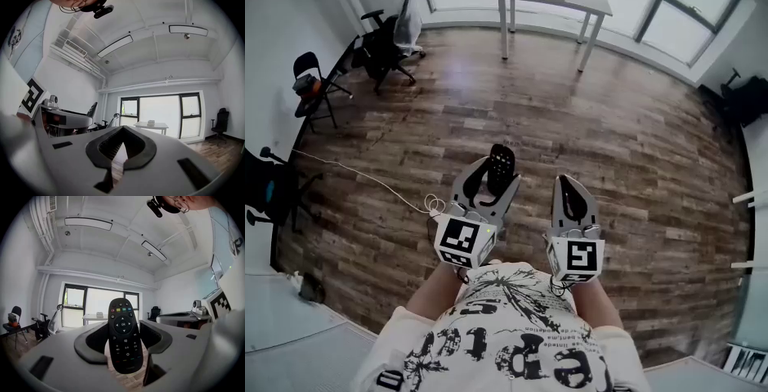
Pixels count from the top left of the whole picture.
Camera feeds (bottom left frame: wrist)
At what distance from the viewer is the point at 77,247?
5.228 ft

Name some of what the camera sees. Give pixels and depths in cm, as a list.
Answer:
- small white box (100, 314): 158.1 cm
- remote control (123, 330): 9.4 cm

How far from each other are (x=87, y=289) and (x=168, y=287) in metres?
3.804

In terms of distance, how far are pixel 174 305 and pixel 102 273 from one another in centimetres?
332.0

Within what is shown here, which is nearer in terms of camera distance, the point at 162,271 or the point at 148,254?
the point at 148,254

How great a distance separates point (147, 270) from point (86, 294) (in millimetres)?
3437

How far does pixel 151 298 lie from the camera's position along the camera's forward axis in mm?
3229

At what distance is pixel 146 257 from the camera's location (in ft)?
7.823

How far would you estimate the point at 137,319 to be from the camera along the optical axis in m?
2.927

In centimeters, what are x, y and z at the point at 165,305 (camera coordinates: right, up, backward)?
(220.7, -61.1, -261.9)

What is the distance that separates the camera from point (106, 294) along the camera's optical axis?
96.72 inches

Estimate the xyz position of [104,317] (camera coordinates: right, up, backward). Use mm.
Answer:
(-509, -658, -1482)

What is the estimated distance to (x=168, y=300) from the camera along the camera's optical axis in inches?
98.63

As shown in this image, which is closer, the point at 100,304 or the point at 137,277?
the point at 100,304

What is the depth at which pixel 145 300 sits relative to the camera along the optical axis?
2965 mm

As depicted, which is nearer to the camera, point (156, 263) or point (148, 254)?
point (148, 254)

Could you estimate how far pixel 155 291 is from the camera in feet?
10.756

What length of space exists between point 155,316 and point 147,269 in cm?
278.8
